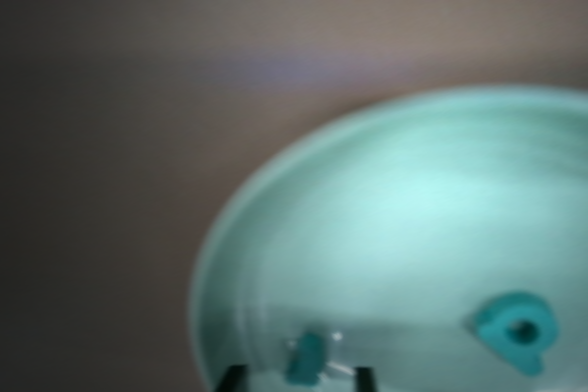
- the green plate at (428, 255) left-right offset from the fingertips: right 4.6 cm
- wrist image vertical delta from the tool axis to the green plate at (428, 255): up 5.9 cm
